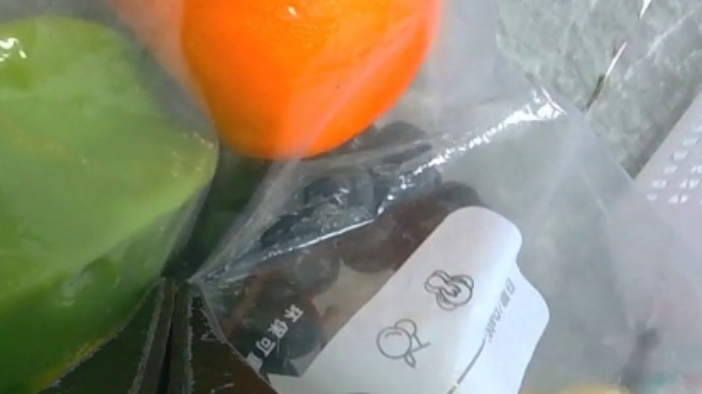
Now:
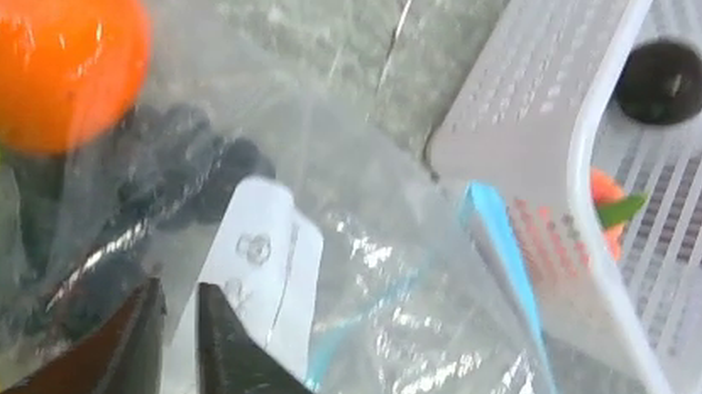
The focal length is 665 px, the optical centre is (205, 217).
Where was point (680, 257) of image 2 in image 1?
out of view
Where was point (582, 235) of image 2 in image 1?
out of view
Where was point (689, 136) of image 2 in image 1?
out of view
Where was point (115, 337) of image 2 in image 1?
on the gripper
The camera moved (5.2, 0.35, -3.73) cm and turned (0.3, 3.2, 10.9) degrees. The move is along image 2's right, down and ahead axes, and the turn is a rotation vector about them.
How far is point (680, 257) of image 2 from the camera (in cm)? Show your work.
Match in image 1: out of view, so can't triangulate
Estimated depth ~ 46.4 cm
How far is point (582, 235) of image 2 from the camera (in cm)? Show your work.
Match in image 1: out of view, so can't triangulate
Estimated depth ~ 29.2 cm
